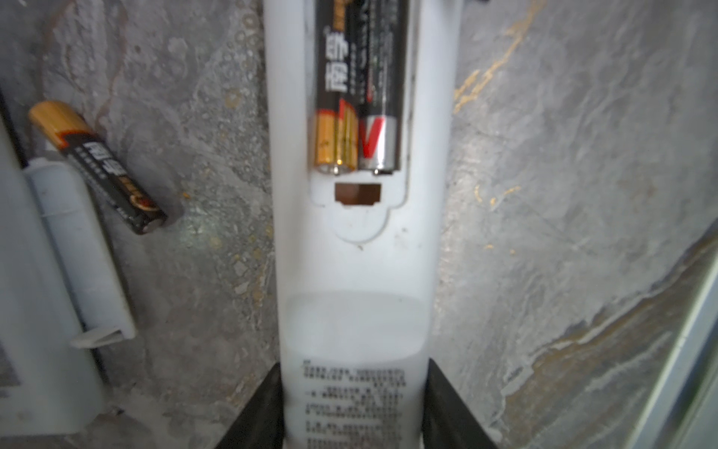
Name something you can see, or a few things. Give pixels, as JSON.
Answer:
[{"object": "white remote", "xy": [356, 272]}]

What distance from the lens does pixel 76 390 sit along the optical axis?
8.7cm

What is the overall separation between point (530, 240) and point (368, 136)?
6.6 centimetres

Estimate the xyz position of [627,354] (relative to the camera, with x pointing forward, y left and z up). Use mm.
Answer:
(93, -102, -42)

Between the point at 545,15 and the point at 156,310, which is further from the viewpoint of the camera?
the point at 156,310

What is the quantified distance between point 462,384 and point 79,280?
14.4 centimetres

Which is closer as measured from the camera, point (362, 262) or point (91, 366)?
point (362, 262)

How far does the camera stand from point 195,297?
3.67 inches

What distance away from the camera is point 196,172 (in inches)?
3.32

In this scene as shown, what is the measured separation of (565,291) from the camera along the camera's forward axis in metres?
0.09

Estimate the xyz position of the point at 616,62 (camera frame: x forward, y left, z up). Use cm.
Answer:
(7.4, -7.9, 4.7)

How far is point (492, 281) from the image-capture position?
8.9cm

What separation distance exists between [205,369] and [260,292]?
0.04 m

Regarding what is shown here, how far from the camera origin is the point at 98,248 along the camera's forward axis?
0.09 m

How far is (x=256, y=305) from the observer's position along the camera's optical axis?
3.67 inches

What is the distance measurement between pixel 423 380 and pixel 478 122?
7.8 centimetres

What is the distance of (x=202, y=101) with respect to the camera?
0.08m
